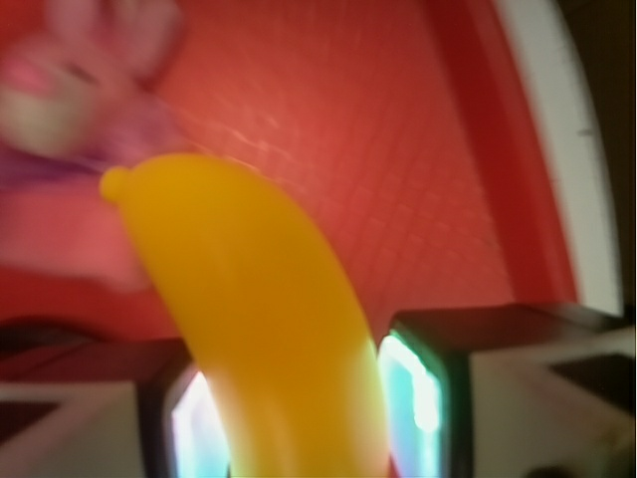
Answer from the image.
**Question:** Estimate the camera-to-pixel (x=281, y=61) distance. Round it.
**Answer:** 10 cm.

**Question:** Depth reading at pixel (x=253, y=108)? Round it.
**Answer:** 10 cm.

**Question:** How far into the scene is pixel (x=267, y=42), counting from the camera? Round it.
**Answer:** 10 cm.

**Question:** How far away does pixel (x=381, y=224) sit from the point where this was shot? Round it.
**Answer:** 12 cm.

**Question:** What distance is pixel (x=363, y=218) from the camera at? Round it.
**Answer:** 11 cm.

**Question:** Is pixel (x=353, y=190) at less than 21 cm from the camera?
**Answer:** Yes.

